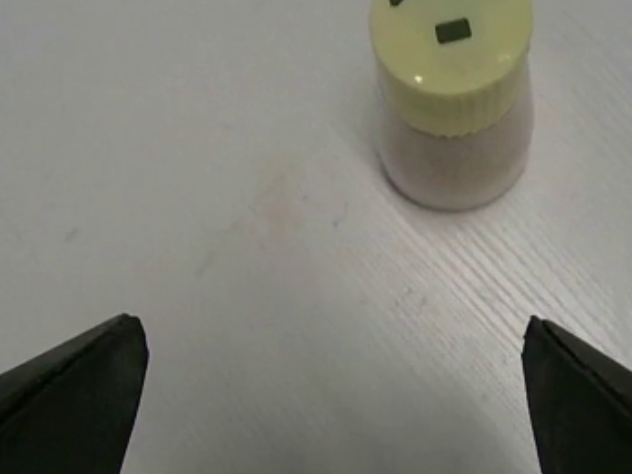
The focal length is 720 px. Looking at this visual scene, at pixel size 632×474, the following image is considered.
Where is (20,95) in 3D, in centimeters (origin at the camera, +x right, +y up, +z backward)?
(-13.9, 6.6, -34.7)

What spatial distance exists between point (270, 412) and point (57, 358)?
18.3 cm

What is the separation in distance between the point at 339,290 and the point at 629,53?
0.518ft

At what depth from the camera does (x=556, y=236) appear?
0.935ft

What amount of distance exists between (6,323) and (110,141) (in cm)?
9.3

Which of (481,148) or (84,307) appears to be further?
(84,307)

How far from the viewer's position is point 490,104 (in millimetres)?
205

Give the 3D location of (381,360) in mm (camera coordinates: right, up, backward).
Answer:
(27, -50, -289)

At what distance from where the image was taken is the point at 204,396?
300mm

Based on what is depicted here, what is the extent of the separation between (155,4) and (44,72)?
0.202ft

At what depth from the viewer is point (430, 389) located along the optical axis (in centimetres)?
28.3

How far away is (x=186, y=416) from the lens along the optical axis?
0.983ft

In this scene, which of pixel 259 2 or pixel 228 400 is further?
pixel 259 2

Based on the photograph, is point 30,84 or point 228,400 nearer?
point 228,400

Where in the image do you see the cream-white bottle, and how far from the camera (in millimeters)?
(452, 79), 195 millimeters

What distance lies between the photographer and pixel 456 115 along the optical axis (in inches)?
8.20

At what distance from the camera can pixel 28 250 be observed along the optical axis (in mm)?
329

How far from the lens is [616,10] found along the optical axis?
0.299m
